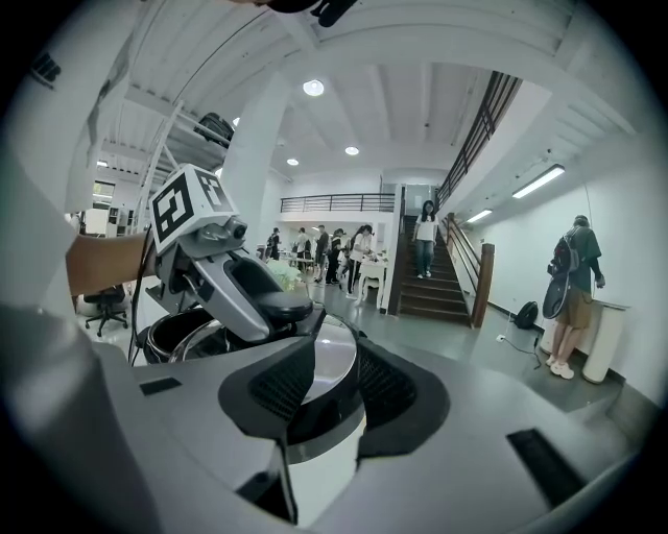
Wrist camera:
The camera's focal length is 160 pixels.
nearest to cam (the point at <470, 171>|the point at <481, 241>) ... the point at <470, 171>
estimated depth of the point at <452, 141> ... 15.6 ft
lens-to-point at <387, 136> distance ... 18.2 ft
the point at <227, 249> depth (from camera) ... 0.5 ft
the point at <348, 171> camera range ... 22.8 ft
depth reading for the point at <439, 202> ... 16.8 ft
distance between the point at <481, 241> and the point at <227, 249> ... 18.9 ft
